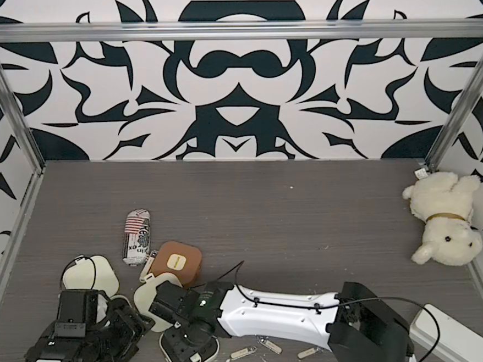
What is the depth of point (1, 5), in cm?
91.2
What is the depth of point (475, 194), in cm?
102.9
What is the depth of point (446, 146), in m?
1.200
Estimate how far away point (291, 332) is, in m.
0.551
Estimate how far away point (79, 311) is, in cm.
67.3
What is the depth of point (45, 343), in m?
0.626
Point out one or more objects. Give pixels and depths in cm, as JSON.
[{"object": "brown nail kit case", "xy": [184, 259], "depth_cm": 99.8}, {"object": "small cream clipper", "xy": [270, 345], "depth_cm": 88.0}, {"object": "white teddy bear plush", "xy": [443, 202], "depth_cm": 103.0}, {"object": "small cream clipper", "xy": [239, 354], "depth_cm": 87.7}, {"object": "crushed flag print can", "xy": [137, 237], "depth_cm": 101.7}]
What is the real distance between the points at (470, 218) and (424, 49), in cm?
42.2
